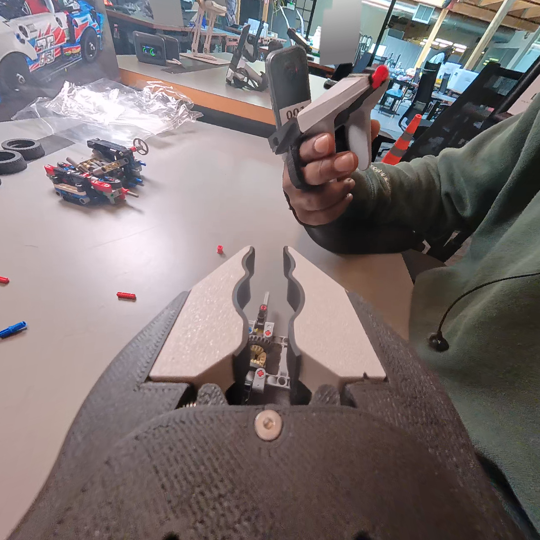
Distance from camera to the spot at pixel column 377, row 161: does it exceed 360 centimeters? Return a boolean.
false

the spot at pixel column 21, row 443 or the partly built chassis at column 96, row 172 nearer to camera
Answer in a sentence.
Between the spot at pixel column 21, row 443 and the partly built chassis at column 96, row 172, the lens is nearest to the spot at pixel column 21, row 443.

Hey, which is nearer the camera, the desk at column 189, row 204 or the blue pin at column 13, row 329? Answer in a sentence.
Between the desk at column 189, row 204 and the blue pin at column 13, row 329, the one closer to the camera is the blue pin.

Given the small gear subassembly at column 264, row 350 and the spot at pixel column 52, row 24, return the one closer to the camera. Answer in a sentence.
The nearer to the camera, of the small gear subassembly at column 264, row 350 and the spot at pixel column 52, row 24, is the small gear subassembly at column 264, row 350.

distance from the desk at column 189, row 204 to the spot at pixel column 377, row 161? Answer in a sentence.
distance from the desk at column 189, row 204 to the spot at pixel column 377, row 161 is roughly 264.4 centimeters

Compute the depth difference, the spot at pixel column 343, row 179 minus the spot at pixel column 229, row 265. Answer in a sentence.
Relative to the camera, the spot at pixel column 343, row 179 is deeper than the spot at pixel column 229, row 265 by 12.0 centimeters.

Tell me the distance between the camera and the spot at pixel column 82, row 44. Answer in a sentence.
In camera coordinates, the spot at pixel column 82, row 44 has a depth of 43.4 centimeters.

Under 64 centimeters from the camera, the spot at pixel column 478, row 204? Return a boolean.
true

